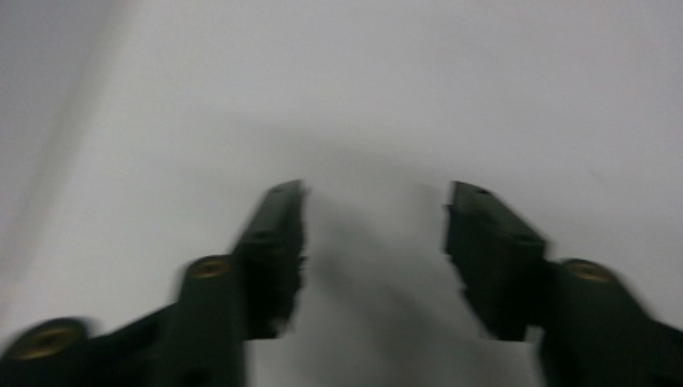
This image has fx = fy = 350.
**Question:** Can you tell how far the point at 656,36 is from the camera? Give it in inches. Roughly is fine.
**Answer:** approximately 7 inches

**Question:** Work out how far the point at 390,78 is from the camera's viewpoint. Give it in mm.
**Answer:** approximately 165 millimeters

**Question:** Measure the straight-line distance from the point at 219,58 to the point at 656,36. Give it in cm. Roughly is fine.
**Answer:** approximately 22 centimeters

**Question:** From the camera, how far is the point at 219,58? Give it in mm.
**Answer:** approximately 173 millimeters

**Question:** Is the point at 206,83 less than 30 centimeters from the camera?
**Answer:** yes

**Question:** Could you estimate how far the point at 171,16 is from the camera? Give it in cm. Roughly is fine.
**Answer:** approximately 19 centimeters

